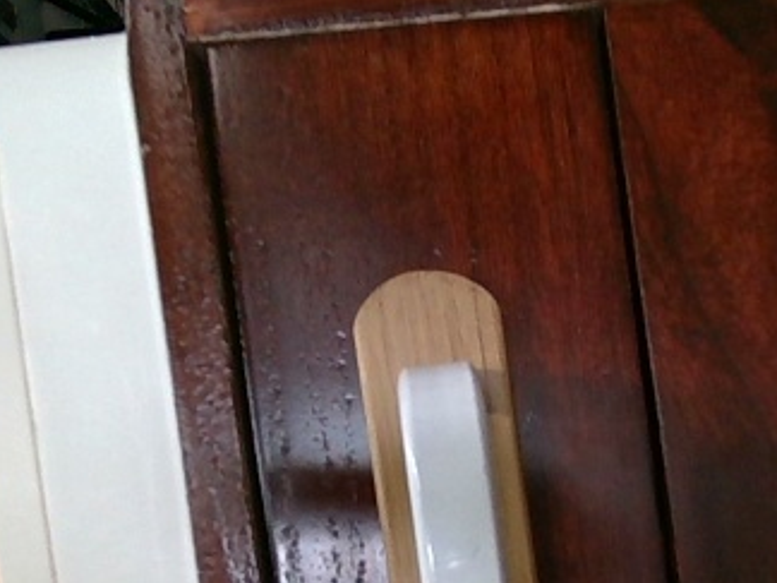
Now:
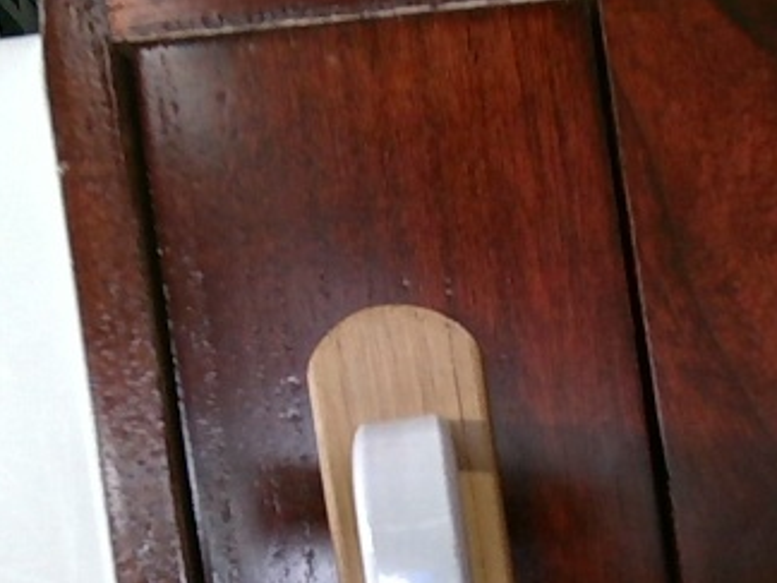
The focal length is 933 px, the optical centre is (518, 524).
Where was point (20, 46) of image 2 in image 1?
[107, 44]
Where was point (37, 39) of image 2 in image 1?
[123, 38]
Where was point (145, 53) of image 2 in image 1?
[214, 52]
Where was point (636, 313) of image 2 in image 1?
[634, 280]
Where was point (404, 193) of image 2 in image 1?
[436, 175]
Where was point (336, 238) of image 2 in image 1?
[378, 213]
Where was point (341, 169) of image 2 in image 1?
[383, 154]
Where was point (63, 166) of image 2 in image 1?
[145, 148]
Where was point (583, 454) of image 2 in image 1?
[587, 401]
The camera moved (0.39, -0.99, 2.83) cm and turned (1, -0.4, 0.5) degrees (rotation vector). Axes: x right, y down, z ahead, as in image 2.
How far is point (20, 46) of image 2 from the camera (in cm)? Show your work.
In image 1: (107, 44)
Lens distortion: small
Corrected for the turn = (107, 44) rotated by (-1, 0.4, -0.5) degrees = (114, 69)
Shift in x = 114 - 20 = 94 px
Pixels from centre = 114 - 518 = -404 px
Depth = (focal length * move right - pixels from centre * move ahead) / shift = (933 * 0.39 - (-404) * 2.83) / 94 = (363.87 - (-1143.32)) / 94 = 1507.19 / 94 = 16.0 cm
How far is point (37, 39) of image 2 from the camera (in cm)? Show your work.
In image 1: (123, 38)
Lens distortion: small
Corrected for the turn = (123, 38) rotated by (-1, 0.4, -0.5) degrees = (130, 63)
Shift in x = 130 - 37 = 93 px
Pixels from centre = 130 - 518 = -388 px
Depth = (focal length * move right - pixels from centre * move ahead) / shift = (933 * 0.39 - (-388) * 2.83) / 93 = (363.87 - (-1098.04)) / 93 = 1461.91 / 93 = 15.7 cm
